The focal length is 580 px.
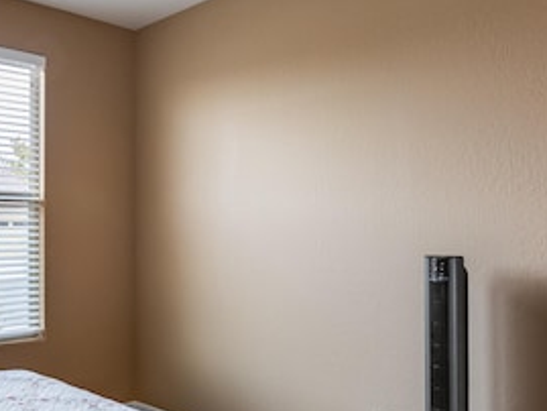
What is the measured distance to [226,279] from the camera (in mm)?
3535

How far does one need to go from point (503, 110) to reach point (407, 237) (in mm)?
646

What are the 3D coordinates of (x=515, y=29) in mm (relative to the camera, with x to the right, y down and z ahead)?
(917, -694, 2659)

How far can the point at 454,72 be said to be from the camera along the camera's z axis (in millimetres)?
2802

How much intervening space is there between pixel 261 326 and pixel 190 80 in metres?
1.63

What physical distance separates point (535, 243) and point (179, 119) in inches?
85.6

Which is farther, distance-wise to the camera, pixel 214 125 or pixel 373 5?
pixel 214 125

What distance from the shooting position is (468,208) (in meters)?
2.73

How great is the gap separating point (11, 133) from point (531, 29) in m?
2.69

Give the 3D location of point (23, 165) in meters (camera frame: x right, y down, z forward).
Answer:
(-1.56, -0.25, 3.41)

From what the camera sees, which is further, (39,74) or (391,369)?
(39,74)

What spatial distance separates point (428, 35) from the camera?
9.46 feet

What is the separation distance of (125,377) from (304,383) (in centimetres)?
142

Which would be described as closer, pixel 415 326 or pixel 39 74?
pixel 415 326

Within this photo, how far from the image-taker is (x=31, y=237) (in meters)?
3.43

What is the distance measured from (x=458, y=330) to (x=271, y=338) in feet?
3.72

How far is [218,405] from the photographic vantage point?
3.53 metres

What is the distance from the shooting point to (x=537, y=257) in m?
2.57

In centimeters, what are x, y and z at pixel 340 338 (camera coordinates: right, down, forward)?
(31, 67, 305)

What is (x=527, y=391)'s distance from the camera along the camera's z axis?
2.55 m

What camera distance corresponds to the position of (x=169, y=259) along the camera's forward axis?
3.84 metres
